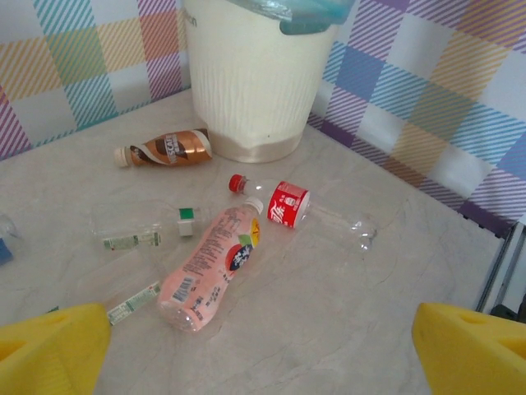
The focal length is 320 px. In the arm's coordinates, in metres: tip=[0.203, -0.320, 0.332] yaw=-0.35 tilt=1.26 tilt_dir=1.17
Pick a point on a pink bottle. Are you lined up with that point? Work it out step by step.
Pink bottle: at (209, 267)
Where the gripper would land, going straight down: below the picture
Gap right in the picture ≈ -0.026 m
Gap up in the picture ≈ 0.177 m
Picture right, in the arm's axes = (cos(yaw), sin(yaw)) = (cos(-0.35), sin(-0.35)) = (0.939, -0.343)
Picture up, in the arm's axes = (-sin(yaw), cos(yaw)) = (0.343, 0.939)
Move = gap right × picture right + gap up × picture up = -0.026 × (0.939, -0.343) + 0.177 × (0.343, 0.939) = (0.036, 0.175) m
Goal = tip + move = (0.203, -0.320) + (0.036, 0.175) = (0.239, -0.145) m
Distance to move = √(0.036² + 0.175²) = 0.179 m
Lined up (within 0.02 m)? 0.179 ≥ 0.02, so no
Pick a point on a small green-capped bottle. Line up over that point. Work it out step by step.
Small green-capped bottle: at (140, 236)
Where the gripper would land, going straight down: below the picture
Gap right in the picture ≈ -0.122 m
Gap up in the picture ≈ 0.230 m
Picture right, in the arm's axes = (cos(yaw), sin(yaw)) = (cos(-0.35), sin(-0.35)) = (0.939, -0.343)
Picture up, in the arm's axes = (-sin(yaw), cos(yaw)) = (0.343, 0.939)
Move = gap right × picture right + gap up × picture up = -0.122 × (0.939, -0.343) + 0.230 × (0.343, 0.939) = (-0.036, 0.258) m
Goal = tip + move = (0.203, -0.320) + (-0.036, 0.258) = (0.167, -0.062) m
Distance to move = √((-0.036)² + 0.258²) = 0.260 m
Lined up before the move (within 0.02 m)? 0.260 ≥ 0.02, so no
